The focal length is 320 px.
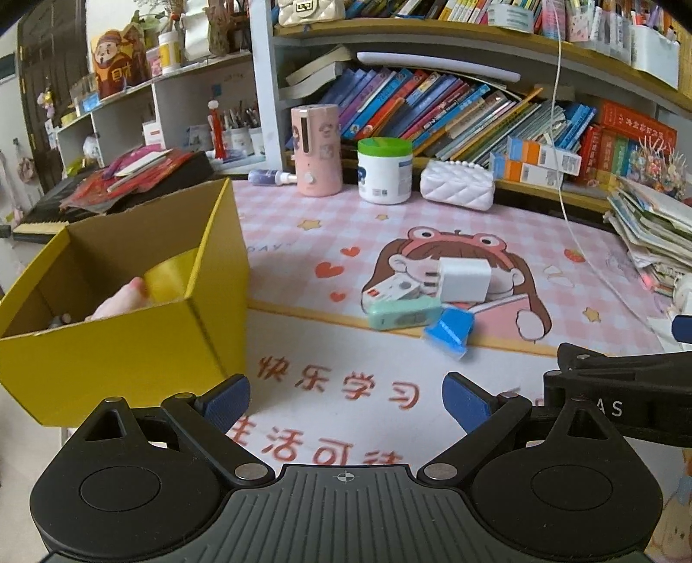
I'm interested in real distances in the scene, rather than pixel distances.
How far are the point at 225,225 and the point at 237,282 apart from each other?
5.5cm

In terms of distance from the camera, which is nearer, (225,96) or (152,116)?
(225,96)

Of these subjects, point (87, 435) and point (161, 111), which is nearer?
point (87, 435)

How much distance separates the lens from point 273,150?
0.600 metres

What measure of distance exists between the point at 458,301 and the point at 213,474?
0.297 meters

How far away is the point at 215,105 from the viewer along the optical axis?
22.35 inches

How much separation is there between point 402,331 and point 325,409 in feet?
0.343

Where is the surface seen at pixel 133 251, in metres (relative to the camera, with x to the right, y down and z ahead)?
(-0.260, -0.057, 0.327)

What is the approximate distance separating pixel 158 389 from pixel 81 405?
8.8 cm

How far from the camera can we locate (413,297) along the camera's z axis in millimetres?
324

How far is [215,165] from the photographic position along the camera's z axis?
74.6 cm

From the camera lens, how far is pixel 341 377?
10.14 inches

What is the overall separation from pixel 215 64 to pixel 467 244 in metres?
0.731

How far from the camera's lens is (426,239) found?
0.424 meters

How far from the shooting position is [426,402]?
0.235m

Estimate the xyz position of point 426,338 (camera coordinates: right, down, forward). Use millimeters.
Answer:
(71, 35, 286)

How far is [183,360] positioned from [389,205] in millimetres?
421

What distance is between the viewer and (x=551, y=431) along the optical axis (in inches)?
2.64

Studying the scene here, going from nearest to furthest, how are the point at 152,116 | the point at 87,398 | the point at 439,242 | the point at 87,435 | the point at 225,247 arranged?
the point at 87,435 → the point at 87,398 → the point at 225,247 → the point at 439,242 → the point at 152,116

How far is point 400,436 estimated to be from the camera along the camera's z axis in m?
0.214

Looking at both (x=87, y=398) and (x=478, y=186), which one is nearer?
(x=87, y=398)

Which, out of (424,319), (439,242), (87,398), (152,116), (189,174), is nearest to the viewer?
(87,398)

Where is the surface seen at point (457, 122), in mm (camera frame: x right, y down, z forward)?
(213, -344, 538)
